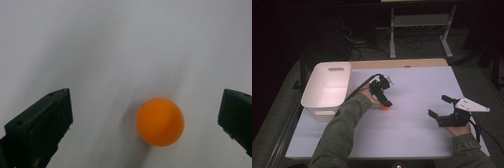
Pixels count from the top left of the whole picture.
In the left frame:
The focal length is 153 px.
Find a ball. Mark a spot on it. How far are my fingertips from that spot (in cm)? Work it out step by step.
Where the fingertips would meet: pixel (144, 94), depth ≈ 11.4 cm
Ball: pixel (159, 122), depth ≈ 11.6 cm
Ahead = object depth − fingertip depth = 11.6 − 11.4 = 0.2 cm
Right of the fingertips ≈ 1.2 cm
Down from the fingertips ≈ 2.2 cm
Straight-line distance = √(ahead² + right² + down²) = √(0.2² + 1.2² + 2.2²) = 2.5 cm
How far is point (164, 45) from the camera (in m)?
0.165
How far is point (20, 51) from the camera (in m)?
0.169
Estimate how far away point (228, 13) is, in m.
0.168
